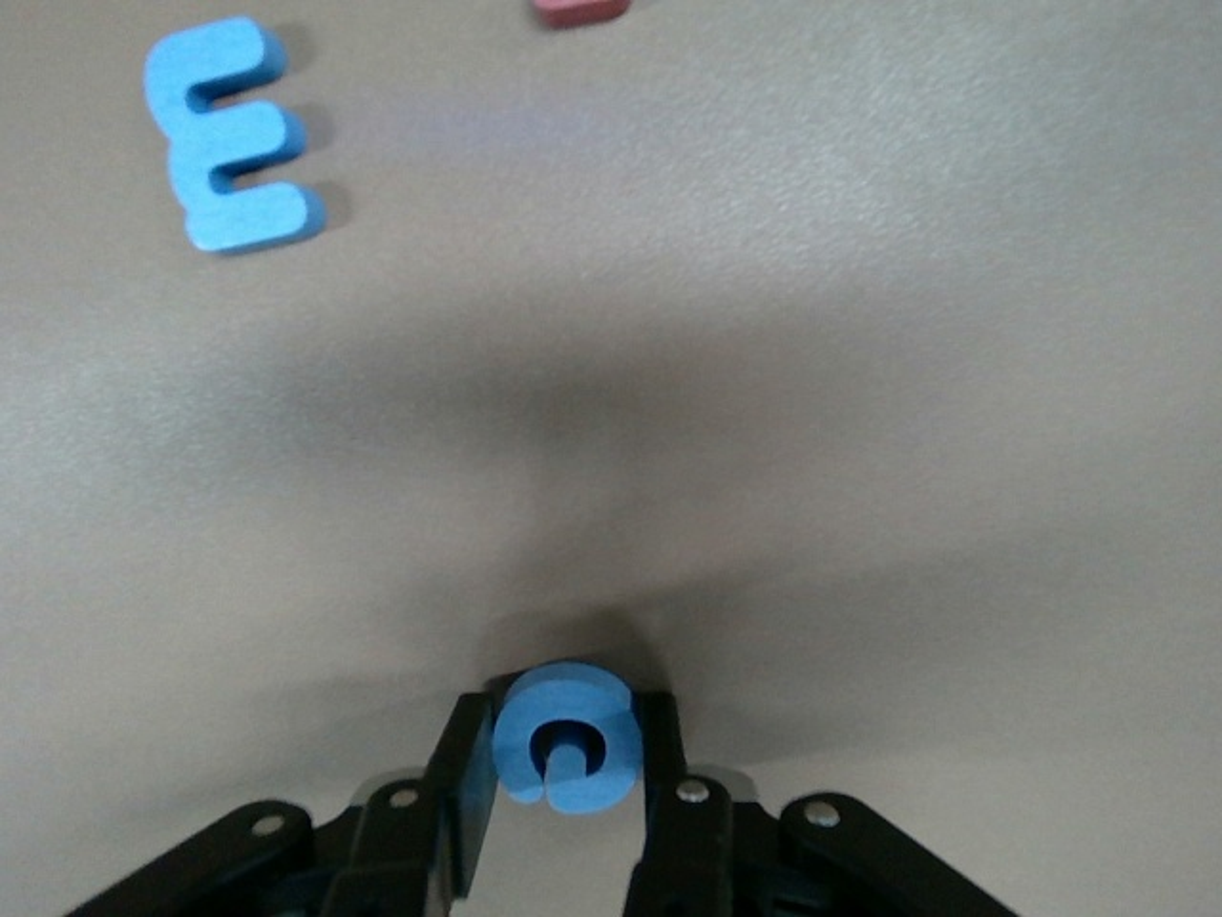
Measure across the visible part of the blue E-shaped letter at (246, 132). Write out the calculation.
Real span: about 2.5 cm
Endpoints: (166, 152), (296, 120)
Span in pixels = sqrt((296 - 166)^2 + (152 - 120)^2) = 134 px
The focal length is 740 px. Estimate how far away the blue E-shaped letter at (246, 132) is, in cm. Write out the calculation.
Depth = focal length * real span / span in pixels = 740 * 2.5 / 134 = 13.8 cm
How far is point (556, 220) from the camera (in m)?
0.136
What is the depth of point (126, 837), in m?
0.178
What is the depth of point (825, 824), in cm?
10.6
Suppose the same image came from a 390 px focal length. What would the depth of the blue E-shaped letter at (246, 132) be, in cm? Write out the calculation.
Depth = focal length * real span / span in pixels = 390 * 2.5 / 134 = 7.3 cm
